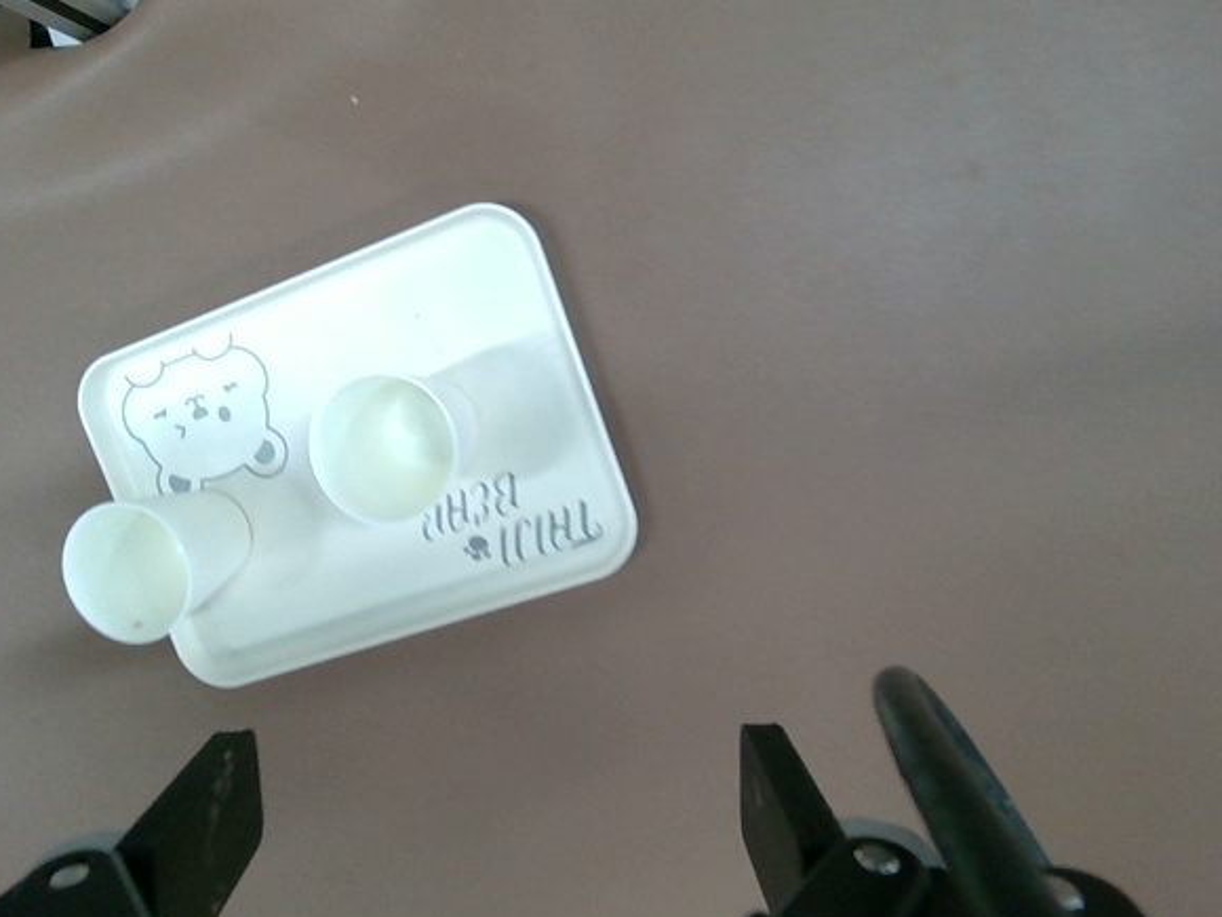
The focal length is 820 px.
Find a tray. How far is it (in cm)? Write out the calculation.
Pixel: (506, 291)
Edges: (290, 281), (429, 629)
Apparent span = √((429 − 290)² + (629 − 281)²) = 375 px
Actual span ≈ 22.3 cm
Distance = focal length × actual span / apparent span = 820 × 22.3 / 375 = 48.8 cm
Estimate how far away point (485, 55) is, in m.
0.445
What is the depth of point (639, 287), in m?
0.450
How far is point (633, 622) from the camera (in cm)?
47.7
